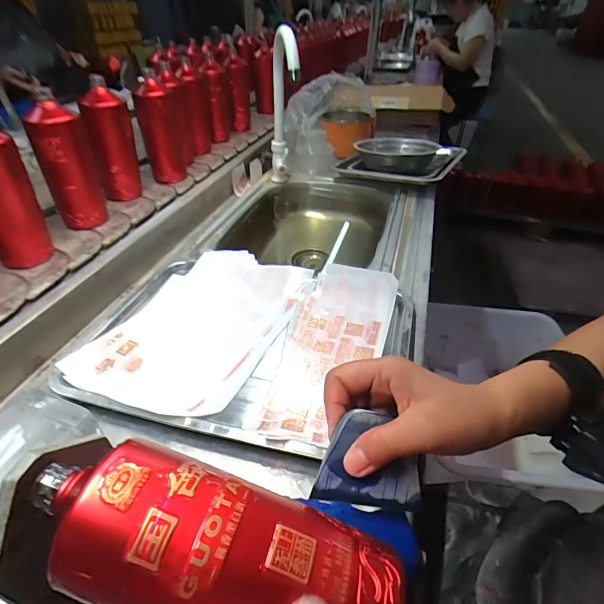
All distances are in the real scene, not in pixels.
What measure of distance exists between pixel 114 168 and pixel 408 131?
2.870 ft

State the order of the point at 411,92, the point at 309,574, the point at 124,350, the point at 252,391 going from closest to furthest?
the point at 309,574, the point at 252,391, the point at 124,350, the point at 411,92

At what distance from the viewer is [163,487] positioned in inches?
8.24

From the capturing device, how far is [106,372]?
444mm

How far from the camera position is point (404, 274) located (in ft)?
1.937

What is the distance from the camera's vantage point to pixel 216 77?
94.7cm

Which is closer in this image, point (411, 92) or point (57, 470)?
point (57, 470)

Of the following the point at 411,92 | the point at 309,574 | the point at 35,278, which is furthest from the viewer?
the point at 411,92

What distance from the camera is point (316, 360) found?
45.8cm

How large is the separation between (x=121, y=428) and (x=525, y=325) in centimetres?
115.7

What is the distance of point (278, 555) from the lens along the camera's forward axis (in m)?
0.198

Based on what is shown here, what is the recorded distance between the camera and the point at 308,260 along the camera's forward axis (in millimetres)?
754

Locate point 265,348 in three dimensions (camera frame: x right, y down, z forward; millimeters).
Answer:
(-45, 57, 475)

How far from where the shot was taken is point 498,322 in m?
1.183

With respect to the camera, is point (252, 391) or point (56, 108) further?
point (56, 108)

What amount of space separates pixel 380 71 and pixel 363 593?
1.901 metres

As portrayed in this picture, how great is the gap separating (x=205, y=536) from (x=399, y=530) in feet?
0.444

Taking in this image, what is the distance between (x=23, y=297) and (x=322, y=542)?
511mm

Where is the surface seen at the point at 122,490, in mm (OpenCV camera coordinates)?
(-94, 98, 204)

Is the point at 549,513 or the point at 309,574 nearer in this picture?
the point at 309,574

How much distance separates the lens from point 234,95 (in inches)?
40.70

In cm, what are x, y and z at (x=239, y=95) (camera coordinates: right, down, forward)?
(-16.9, -55.5, 104.8)

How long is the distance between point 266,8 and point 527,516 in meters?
2.640
